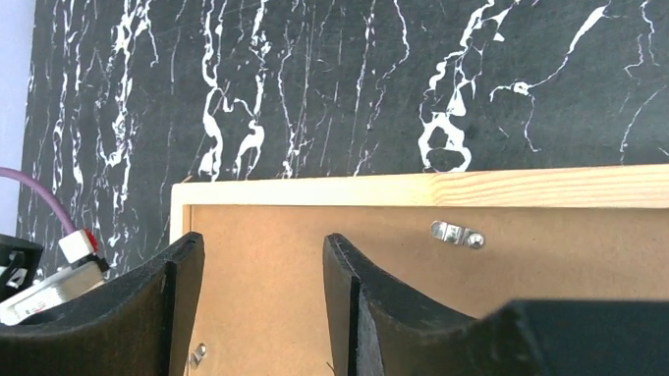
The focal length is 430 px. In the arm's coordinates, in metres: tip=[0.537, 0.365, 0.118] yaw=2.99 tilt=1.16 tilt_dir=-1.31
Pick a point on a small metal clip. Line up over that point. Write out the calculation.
Small metal clip: at (457, 236)
Where the gripper would land: (379, 241)
Error right in the picture ~ 0.038 m
Error up in the picture ~ 0.002 m
Picture right, in the arm's axes = (cos(yaw), sin(yaw)) = (cos(2.99), sin(2.99)) = (-0.989, 0.151)
Picture up, in the arm's axes = (-sin(yaw), cos(yaw)) = (-0.151, -0.989)
Move = error right * picture right + error up * picture up = 0.038 * (-0.989, 0.151) + 0.002 * (-0.151, -0.989) = (-0.038, 0.004) m
Goal = tip + move = (0.537, 0.365) + (-0.038, 0.004) = (0.499, 0.369) m
Length of the move = sqrt((-0.038)**2 + 0.004**2) = 0.038 m
Already lined up (within 0.02 m)? 0.038 >= 0.02, so no
